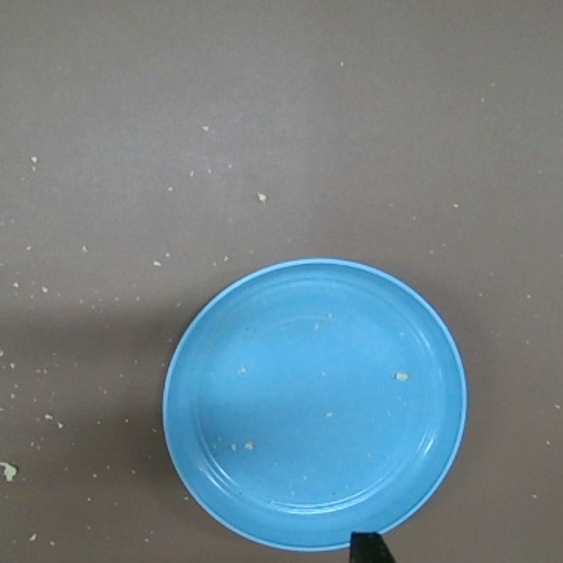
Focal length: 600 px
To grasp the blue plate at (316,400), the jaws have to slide right.
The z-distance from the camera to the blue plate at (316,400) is 40.9 cm.
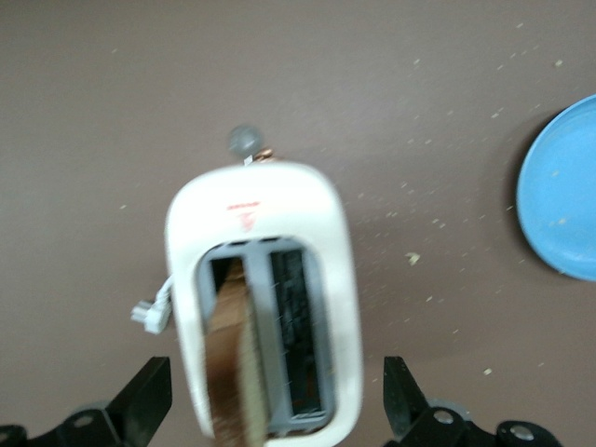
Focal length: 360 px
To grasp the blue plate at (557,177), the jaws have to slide right.
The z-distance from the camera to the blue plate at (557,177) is 38.5 cm.
